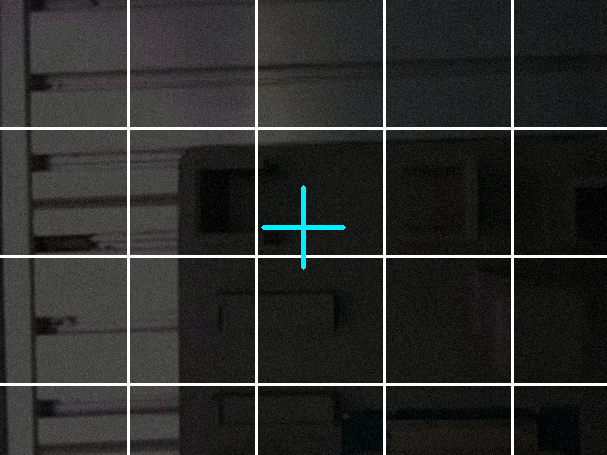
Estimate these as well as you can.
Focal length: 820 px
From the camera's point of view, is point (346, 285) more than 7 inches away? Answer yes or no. yes
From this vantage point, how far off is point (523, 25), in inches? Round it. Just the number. 15
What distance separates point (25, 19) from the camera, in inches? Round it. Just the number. 16
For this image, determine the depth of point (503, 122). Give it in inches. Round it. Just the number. 15
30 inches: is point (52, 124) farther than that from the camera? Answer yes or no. no
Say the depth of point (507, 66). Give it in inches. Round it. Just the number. 15
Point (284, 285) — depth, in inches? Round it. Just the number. 16
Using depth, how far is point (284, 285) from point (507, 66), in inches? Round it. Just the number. 6
